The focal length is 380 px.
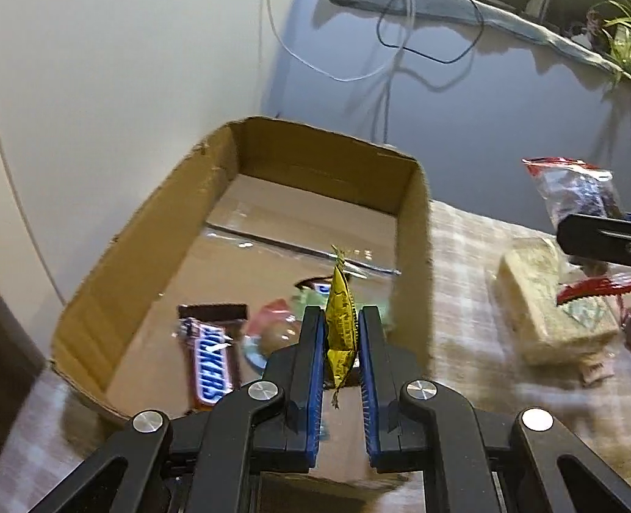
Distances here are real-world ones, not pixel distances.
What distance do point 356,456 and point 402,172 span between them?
22.5 cm

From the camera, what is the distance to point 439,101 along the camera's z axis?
25.88 inches

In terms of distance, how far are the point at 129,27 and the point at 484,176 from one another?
74.1 centimetres

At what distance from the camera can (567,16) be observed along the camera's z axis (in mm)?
954

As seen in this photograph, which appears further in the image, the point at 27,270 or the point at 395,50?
the point at 395,50

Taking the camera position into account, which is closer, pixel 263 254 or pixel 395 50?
pixel 263 254

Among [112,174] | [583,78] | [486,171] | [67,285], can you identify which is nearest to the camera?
[67,285]

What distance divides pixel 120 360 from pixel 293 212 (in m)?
0.183

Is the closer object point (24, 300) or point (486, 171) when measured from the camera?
point (24, 300)

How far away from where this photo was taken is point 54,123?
16.2 cm

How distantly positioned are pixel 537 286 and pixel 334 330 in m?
0.212

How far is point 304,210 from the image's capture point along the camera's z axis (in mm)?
319

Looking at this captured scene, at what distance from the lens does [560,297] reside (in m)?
0.146

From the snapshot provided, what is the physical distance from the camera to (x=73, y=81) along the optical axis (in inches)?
6.45

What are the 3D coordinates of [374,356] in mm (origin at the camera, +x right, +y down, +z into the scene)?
(15, 26, 95)

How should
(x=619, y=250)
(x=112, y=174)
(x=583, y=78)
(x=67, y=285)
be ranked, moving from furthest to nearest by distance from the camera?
1. (x=583, y=78)
2. (x=112, y=174)
3. (x=67, y=285)
4. (x=619, y=250)

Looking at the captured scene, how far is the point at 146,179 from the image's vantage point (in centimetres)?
29.5

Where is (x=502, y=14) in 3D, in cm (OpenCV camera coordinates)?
(33.3, -42.9, 51.0)

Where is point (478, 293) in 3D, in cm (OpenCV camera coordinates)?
(13.4, 3.3, 28.9)

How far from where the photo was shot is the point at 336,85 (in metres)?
0.680

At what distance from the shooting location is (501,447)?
2.49 inches

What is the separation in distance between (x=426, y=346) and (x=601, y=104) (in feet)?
2.473
